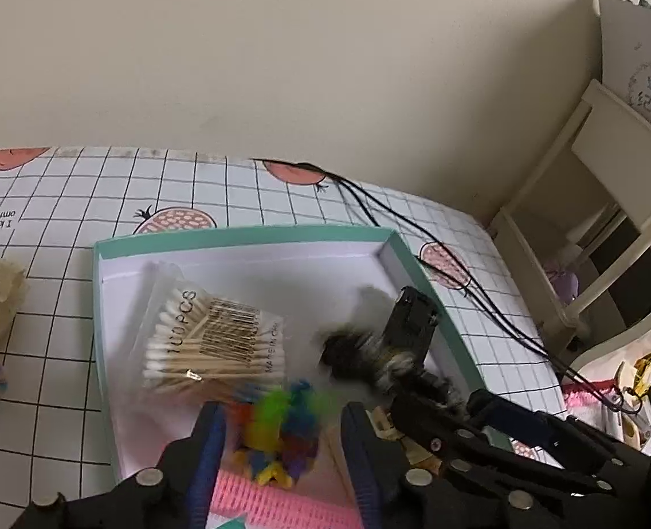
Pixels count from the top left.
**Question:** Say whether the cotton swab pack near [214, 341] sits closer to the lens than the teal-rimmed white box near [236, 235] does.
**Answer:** yep

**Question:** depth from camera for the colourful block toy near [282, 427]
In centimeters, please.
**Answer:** about 14.1 cm

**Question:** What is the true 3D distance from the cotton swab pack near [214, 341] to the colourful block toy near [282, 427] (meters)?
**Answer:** about 0.054 m

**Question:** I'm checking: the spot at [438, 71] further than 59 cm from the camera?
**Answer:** nope

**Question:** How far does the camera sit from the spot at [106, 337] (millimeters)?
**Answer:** about 168 mm

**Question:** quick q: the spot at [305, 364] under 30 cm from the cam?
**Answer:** yep

